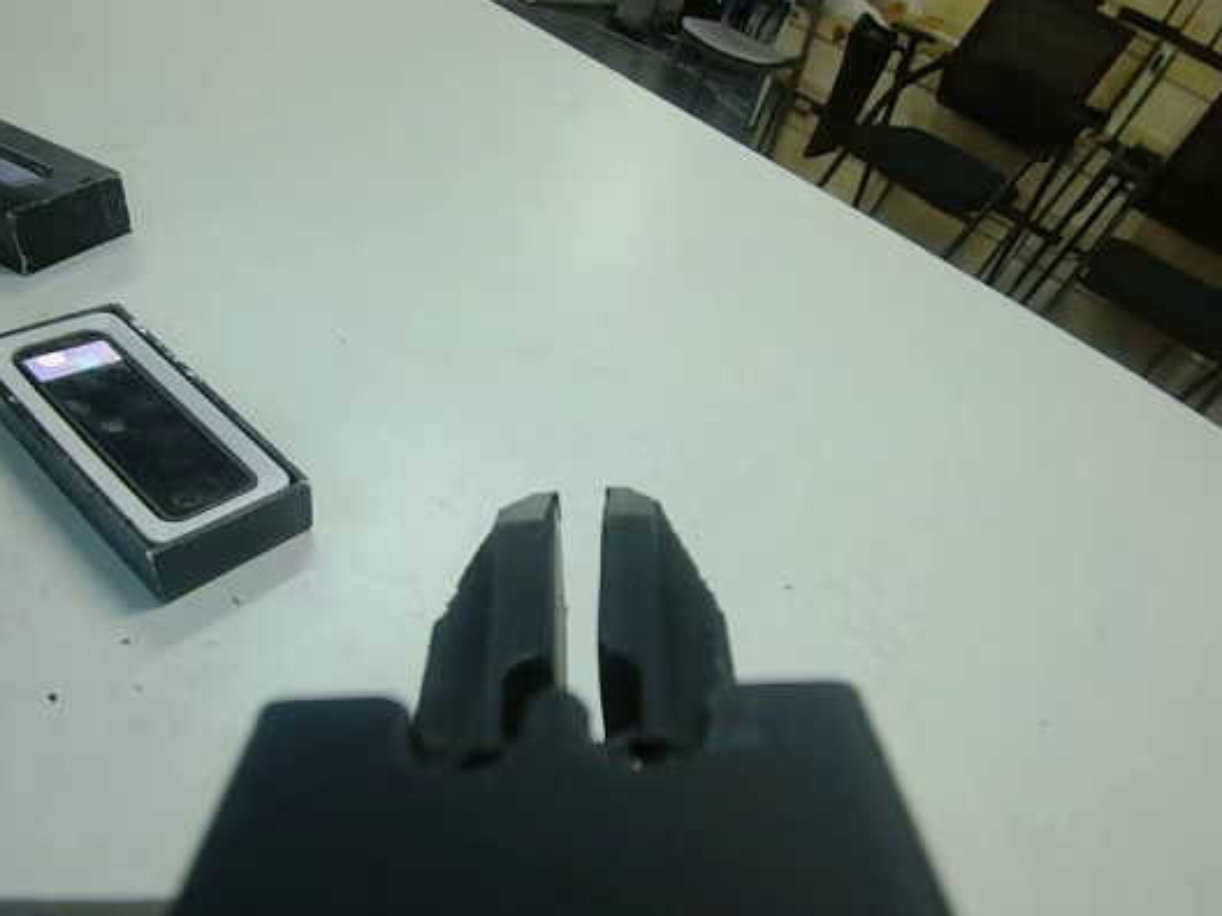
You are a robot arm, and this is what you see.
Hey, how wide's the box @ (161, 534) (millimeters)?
50 mm, roughly.
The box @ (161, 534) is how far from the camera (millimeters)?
Estimated at 181 mm.
